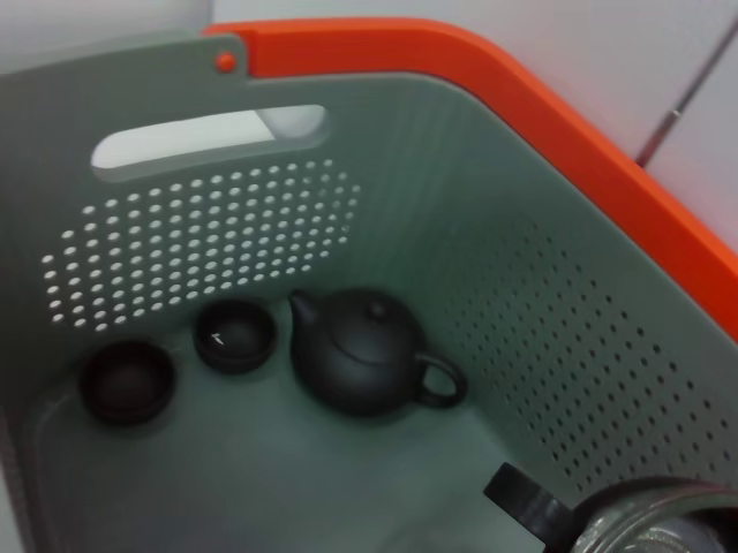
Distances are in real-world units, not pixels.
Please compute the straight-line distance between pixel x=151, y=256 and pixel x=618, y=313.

22.8 cm.

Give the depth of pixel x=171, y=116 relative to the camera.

30.0 cm.

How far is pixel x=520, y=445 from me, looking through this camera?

40.1 cm.

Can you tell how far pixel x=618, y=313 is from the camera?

31.8 cm.

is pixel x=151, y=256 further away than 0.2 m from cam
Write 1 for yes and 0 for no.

1

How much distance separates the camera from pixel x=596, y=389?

34.2 cm.

